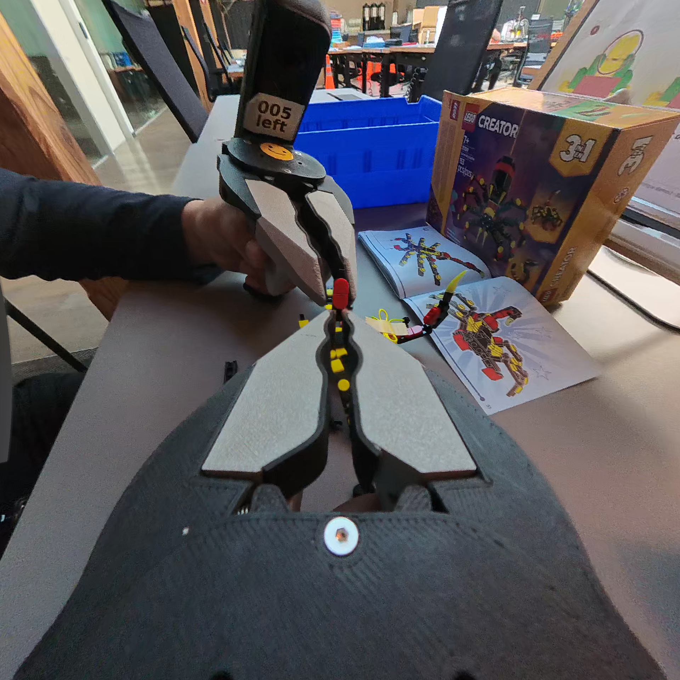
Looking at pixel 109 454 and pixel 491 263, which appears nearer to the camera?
pixel 109 454

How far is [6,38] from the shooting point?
679 mm

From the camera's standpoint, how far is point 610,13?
0.256m

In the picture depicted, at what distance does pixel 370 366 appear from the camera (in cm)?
9.6

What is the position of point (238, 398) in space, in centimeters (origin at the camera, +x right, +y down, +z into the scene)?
(-3.0, 1.7, 8.3)

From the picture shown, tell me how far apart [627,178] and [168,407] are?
1.153 feet

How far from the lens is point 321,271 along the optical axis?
159 mm

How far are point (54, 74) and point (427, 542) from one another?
5402mm

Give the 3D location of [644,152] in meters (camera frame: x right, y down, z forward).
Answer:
(0.190, -0.117, 0.177)

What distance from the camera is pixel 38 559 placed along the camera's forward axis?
149 mm

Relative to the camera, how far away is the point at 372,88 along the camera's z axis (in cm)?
461.2

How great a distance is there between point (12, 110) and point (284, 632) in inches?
45.67

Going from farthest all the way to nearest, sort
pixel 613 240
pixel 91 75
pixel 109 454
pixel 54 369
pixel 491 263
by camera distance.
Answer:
1. pixel 91 75
2. pixel 54 369
3. pixel 491 263
4. pixel 613 240
5. pixel 109 454

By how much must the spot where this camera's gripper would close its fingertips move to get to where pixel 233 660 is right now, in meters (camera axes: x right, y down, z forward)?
(-0.014, 0.056, -0.115)

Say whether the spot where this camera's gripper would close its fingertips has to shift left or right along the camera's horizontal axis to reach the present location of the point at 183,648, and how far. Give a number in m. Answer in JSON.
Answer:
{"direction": "left", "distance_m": 0.021}

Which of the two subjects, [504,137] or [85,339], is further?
[85,339]

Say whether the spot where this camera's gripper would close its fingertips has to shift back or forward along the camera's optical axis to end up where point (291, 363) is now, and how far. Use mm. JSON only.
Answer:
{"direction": "back", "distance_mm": 56}

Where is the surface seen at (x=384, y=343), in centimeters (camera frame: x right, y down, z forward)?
(1.7, 0.1, 10.9)

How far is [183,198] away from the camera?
27.7cm

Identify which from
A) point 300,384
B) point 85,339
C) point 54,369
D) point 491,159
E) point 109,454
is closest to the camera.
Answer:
point 300,384

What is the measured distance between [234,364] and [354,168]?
0.315 meters

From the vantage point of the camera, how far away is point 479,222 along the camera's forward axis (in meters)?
0.291

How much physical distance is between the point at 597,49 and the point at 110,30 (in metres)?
6.833

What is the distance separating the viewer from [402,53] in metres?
3.328

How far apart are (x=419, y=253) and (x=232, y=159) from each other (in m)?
0.208

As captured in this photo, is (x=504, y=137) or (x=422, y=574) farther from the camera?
(x=504, y=137)

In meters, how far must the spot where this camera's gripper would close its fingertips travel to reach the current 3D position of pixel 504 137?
0.223
